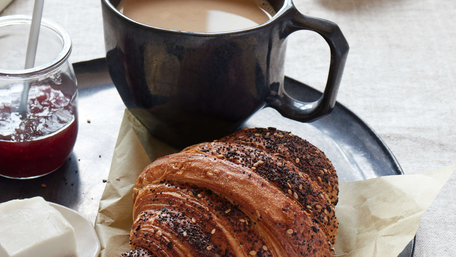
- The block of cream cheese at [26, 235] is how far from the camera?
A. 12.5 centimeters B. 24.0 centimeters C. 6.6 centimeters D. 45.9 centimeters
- D.
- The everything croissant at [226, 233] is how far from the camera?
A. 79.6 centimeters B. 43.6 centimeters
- B.
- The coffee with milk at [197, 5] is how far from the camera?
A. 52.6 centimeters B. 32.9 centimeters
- A.
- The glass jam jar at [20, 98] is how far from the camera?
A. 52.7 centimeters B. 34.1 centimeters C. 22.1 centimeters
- A.
